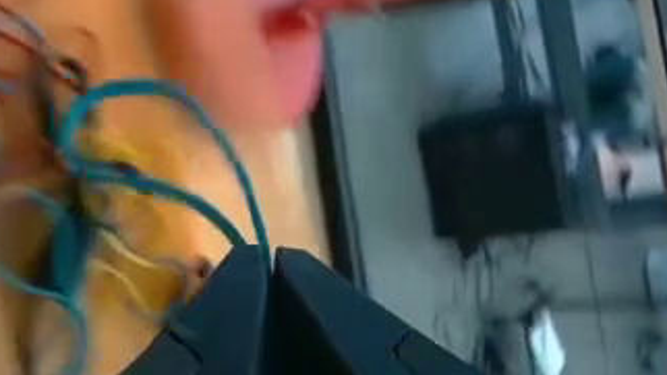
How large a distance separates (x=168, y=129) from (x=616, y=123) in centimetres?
317.8

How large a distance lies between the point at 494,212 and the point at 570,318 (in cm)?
124.9

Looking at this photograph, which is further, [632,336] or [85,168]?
[632,336]

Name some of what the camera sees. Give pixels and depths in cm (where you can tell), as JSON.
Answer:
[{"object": "teal band", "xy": [177, 160]}, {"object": "bin", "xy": [15, 108], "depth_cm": 28.0}]

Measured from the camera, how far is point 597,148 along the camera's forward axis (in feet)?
10.458

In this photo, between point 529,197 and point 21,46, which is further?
point 529,197

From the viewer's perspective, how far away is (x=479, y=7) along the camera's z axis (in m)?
3.674

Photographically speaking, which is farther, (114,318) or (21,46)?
(114,318)

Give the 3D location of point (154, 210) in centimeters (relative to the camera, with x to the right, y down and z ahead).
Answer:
(-9.5, 1.2, 34.9)

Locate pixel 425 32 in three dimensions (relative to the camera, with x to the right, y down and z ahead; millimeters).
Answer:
(389, -686, 3067)

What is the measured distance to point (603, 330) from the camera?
3.825 metres

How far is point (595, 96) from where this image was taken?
3219 mm

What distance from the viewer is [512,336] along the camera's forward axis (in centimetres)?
325.7

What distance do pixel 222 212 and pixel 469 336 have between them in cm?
277.9

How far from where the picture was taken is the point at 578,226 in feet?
9.172

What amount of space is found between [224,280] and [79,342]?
0.224m

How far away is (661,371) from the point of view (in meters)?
3.755

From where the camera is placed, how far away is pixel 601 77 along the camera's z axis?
3231mm
